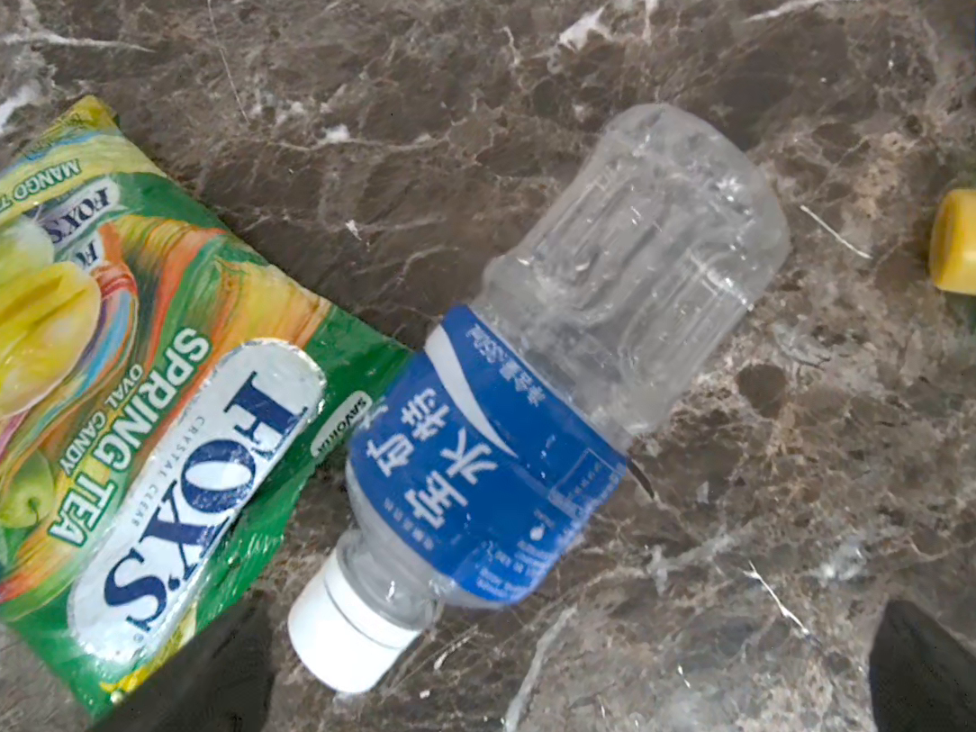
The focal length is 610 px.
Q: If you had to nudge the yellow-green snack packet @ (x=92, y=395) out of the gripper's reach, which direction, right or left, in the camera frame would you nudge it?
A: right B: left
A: B
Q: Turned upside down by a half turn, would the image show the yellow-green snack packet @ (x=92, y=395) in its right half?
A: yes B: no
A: A
